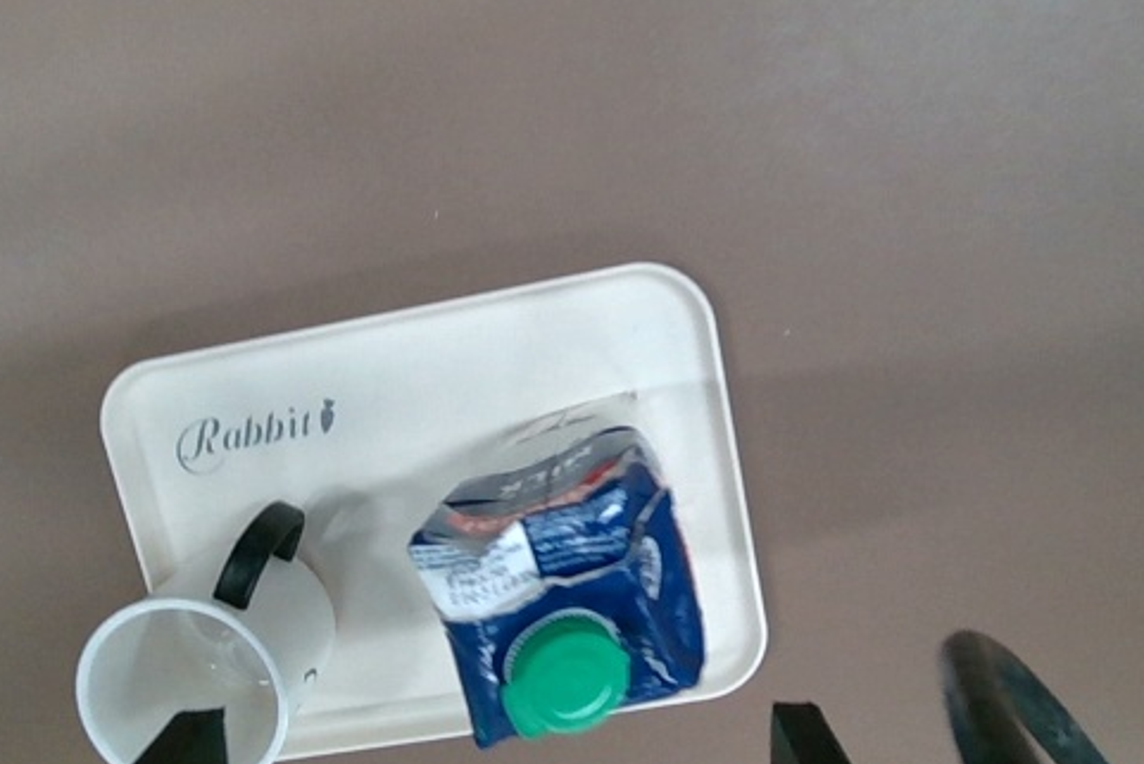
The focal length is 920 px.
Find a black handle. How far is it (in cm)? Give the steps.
Location: (277, 524)
Endpoints: (215, 599), (301, 509)
Apparent span = sqrt((301 - 215)**2 + (599 - 509)**2) = 124 px
Physical span ~ 5.5 cm
Distance from the camera = focal length * physical span / apparent span = 920 * 5.5 / 124 = 40.8 cm
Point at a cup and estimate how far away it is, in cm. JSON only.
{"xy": [181, 665], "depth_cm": 46.0}
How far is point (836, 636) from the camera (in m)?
0.465
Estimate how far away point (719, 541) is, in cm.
45.2
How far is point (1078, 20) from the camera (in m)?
0.400
